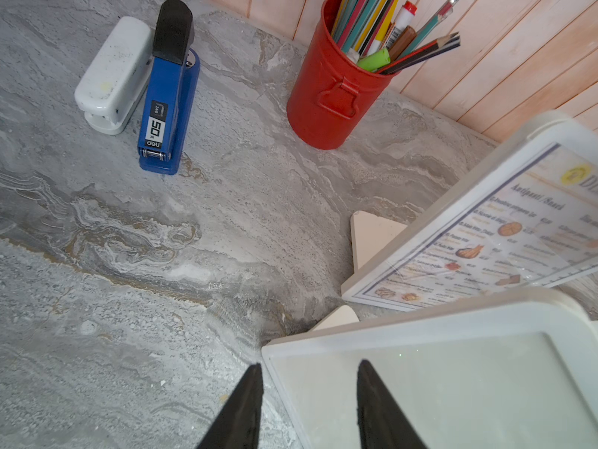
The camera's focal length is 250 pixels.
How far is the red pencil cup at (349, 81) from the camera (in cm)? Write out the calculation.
Actual size ≈ 8.6 cm
Opposite edges: (302, 64), (380, 93)
Size in the image = √((380 − 302)² + (93 − 64)²) = 83 px
Distance = focal length × actual size / size in the image = 250 × 8.6 / 83 = 25.9 cm
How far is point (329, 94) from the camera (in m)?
0.251
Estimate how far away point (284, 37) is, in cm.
35.6
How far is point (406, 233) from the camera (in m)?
0.195
